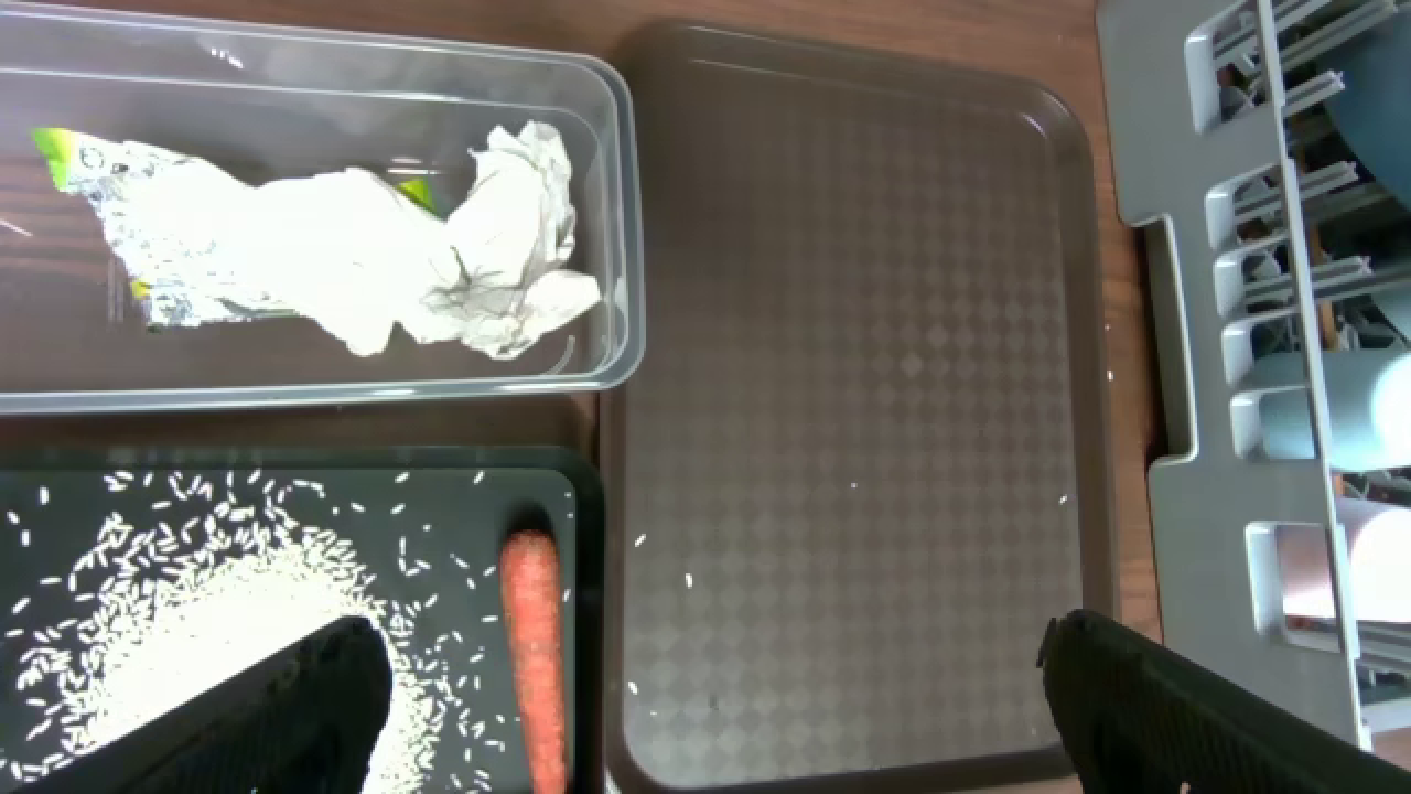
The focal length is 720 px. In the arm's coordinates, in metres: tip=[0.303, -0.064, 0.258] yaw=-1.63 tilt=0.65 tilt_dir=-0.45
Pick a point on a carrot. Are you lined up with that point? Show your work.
Carrot: at (525, 559)
Going straight down, the gripper lands at: (554, 539)
Error right in the picture ≈ -0.015 m
Error up in the picture ≈ -0.007 m
Picture right, in the arm's axes = (cos(yaw), sin(yaw)) = (cos(-1.63), sin(-1.63)) = (-0.059, -0.998)
Picture up, in the arm's axes = (-sin(yaw), cos(yaw)) = (0.998, -0.059)
Move = error right × picture right + error up × picture up = -0.015 × (-0.059, -0.998) + (-0.007) × (0.998, -0.059) = (-0.006, 0.015) m
Goal = tip + move = (0.303, -0.064) + (-0.006, 0.015) = (0.297, -0.049) m
Distance to move = √((-0.006)² + 0.015²) = 0.016 m
Lined up (within 0.02 m)? 0.016 < 0.02, so yes
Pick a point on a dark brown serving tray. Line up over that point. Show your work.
Dark brown serving tray: at (854, 422)
Going straight down, the gripper lands at: (554, 539)
Error right in the picture ≈ 0.162 m
Error up in the picture ≈ 0.064 m
Picture right, in the arm's axes = (cos(yaw), sin(yaw)) = (cos(-1.63), sin(-1.63)) = (-0.059, -0.998)
Picture up, in the arm's axes = (-sin(yaw), cos(yaw)) = (0.998, -0.059)
Move = error right × picture right + error up × picture up = 0.162 × (-0.059, -0.998) + 0.064 × (0.998, -0.059) = (0.054, -0.165) m
Goal = tip + move = (0.303, -0.064) + (0.054, -0.165) = (0.357, -0.229) m
Distance to move = √(0.054² + (-0.165)²) = 0.174 m
Lined up already (within 0.02 m)? 0.174 ≥ 0.02, so no
